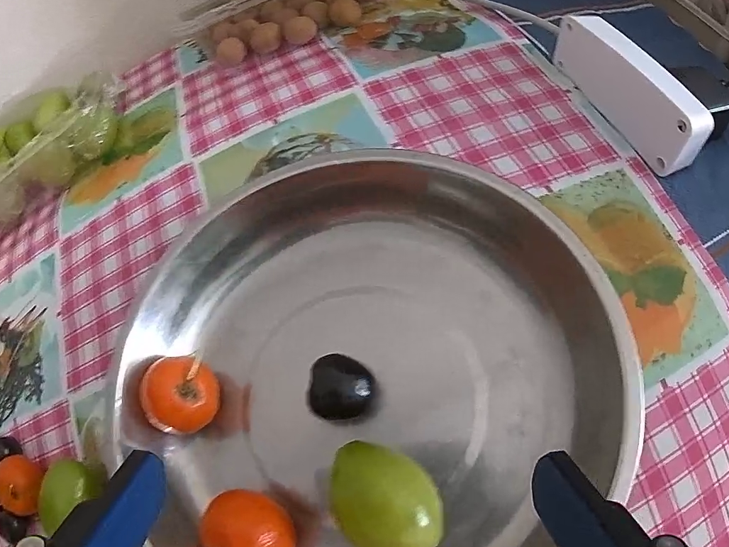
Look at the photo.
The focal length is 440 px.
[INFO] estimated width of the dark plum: 30 millimetres
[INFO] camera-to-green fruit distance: 147 millimetres
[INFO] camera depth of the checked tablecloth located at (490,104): 238 millimetres
